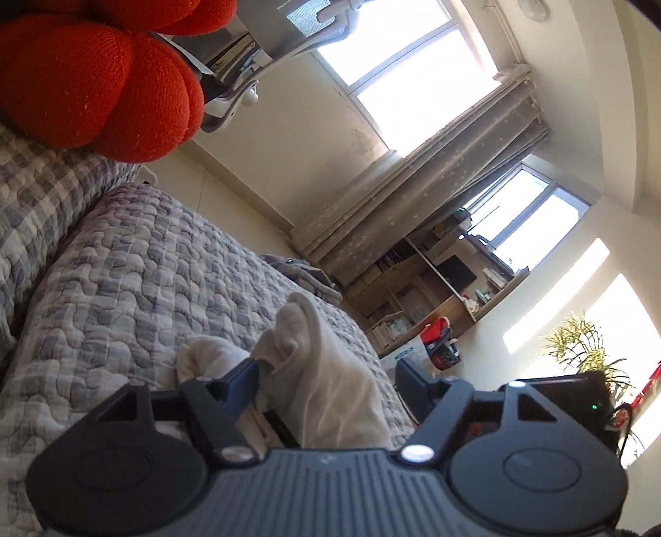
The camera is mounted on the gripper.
In this picture, how far from the camera is the spot at pixel (405,181)? Answer in meters. Leave out the unit.
2.20
How much distance separates the camera from the spot at pixel (452,482)? Answer in meters. Leave out the unit.
0.05
Which of the two, the spot at pixel (310,45) or the spot at pixel (212,191), is further from the camera?
spot at pixel (212,191)
For this image, determine the depth of the spot at pixel (468,84). Answer in meters. Leave out the unit.
1.97
What's the camera depth reading for the spot at pixel (548,415)? Answer in meters. Leave out the unit.
0.07
